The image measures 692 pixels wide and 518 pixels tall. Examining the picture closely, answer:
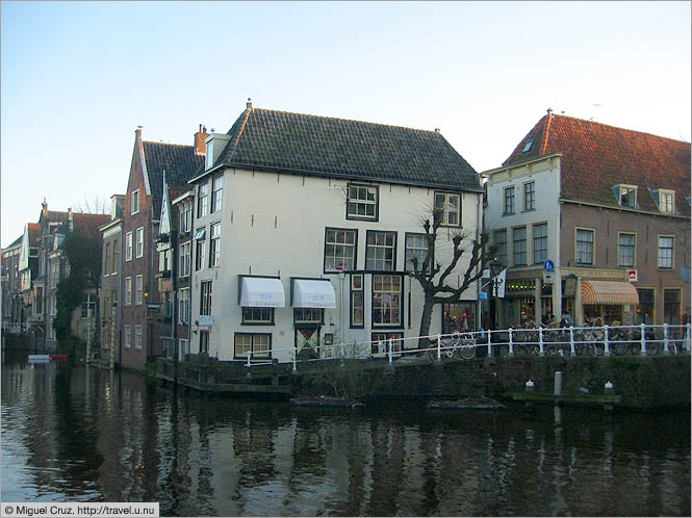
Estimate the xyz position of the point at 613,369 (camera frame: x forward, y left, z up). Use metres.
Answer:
(24.61, -8.57, -3.55)

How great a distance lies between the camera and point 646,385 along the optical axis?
23953mm

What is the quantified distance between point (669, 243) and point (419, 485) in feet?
86.4

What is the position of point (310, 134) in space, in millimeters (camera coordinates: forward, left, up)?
(34750, 1601, 5627)

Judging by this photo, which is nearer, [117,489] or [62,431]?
[117,489]

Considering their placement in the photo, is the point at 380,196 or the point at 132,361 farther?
the point at 132,361

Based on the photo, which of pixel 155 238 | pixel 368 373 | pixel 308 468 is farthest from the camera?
pixel 155 238

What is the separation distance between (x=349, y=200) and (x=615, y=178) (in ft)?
43.0

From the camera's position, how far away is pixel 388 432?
71.0ft

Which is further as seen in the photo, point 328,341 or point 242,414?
point 328,341

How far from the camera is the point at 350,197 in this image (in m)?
34.0

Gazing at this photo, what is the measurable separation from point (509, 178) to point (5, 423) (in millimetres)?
25153

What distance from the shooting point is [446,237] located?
116 feet

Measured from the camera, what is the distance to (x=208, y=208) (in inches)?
1344

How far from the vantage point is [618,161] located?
3738 cm

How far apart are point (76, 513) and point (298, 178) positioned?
21927 millimetres

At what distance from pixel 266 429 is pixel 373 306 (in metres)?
11.3

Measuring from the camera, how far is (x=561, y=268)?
34375 millimetres

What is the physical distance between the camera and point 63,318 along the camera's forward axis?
56.1m

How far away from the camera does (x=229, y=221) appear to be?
31.9m

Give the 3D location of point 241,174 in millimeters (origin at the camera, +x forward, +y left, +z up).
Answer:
(32219, 4366, 3558)

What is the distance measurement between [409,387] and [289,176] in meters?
10.5

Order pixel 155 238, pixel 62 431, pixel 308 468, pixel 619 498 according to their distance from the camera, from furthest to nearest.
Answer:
1. pixel 155 238
2. pixel 62 431
3. pixel 308 468
4. pixel 619 498
